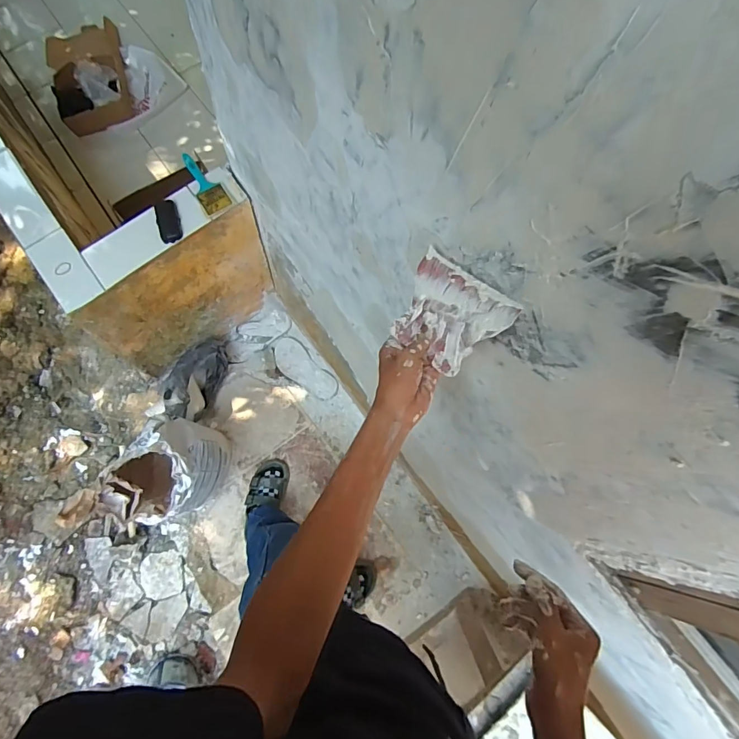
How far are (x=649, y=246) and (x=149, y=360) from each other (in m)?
1.384

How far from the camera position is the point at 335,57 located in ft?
1.485

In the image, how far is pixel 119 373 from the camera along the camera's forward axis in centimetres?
154.8

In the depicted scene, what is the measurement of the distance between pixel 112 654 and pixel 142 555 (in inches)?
12.58

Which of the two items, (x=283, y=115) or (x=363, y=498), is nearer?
(x=363, y=498)

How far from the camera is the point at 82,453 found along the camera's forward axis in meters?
1.562

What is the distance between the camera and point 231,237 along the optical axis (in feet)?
3.681

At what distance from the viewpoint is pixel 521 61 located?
0.977 feet

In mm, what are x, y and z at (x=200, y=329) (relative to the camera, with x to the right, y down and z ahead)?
(-572, -135, 1408)

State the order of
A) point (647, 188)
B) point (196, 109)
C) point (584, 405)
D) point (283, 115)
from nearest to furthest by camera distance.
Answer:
point (647, 188)
point (584, 405)
point (283, 115)
point (196, 109)

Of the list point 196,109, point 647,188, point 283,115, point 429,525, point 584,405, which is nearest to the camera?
point 647,188

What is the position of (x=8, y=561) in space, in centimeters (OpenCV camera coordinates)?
(-130.0, 68.8, 147.8)

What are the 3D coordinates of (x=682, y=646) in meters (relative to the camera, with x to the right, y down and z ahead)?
(0.411, 0.366, 0.648)

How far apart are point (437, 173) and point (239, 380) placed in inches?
48.54

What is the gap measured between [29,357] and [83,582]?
84.2 centimetres

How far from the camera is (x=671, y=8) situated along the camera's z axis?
8.76 inches

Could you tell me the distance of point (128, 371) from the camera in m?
1.550

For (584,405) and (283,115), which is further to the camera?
(283,115)

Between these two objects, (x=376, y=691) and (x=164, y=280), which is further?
(x=164, y=280)

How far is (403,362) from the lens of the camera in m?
0.476

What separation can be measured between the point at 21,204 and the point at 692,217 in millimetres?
1282

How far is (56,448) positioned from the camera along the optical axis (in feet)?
5.101

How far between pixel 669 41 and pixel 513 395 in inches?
16.34
